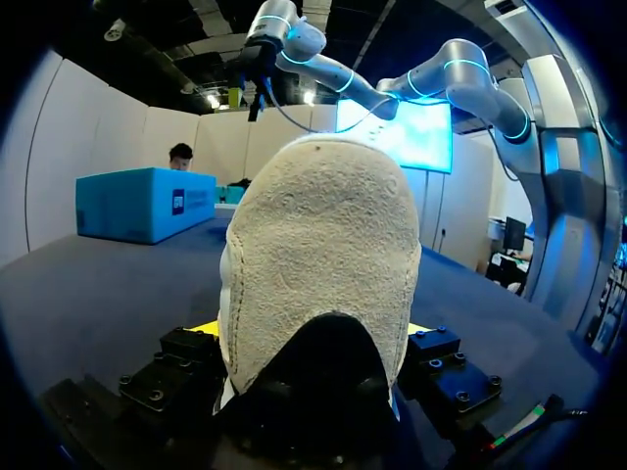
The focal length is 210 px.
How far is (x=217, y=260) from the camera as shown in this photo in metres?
0.28

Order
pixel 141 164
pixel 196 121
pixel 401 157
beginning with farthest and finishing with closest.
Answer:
1. pixel 196 121
2. pixel 141 164
3. pixel 401 157

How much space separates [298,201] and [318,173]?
0.01 m

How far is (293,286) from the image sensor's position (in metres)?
0.06

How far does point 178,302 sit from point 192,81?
5.25 metres

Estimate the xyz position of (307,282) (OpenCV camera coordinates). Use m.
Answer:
(-0.001, 0.013, 0.060)

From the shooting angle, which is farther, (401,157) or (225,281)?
(401,157)

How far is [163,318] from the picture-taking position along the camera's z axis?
0.13 m

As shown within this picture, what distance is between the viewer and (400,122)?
4.654 feet

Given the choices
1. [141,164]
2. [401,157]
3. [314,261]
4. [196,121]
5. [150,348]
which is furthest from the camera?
[196,121]

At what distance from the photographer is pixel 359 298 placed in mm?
60

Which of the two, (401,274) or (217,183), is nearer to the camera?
(401,274)

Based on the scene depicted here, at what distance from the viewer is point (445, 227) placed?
2163 mm

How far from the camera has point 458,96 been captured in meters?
0.28

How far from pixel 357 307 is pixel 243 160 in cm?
260.6

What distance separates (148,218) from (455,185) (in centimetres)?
277.0

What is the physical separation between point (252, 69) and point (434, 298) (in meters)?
0.51

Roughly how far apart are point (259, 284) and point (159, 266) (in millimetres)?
253

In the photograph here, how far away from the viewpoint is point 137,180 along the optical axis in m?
0.26

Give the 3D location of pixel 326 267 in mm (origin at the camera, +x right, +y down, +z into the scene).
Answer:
(4, 8, 61)

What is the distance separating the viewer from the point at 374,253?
62 mm

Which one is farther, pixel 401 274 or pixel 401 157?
pixel 401 157

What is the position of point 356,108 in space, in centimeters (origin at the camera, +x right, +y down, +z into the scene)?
(40.5, -120.2, 158.9)
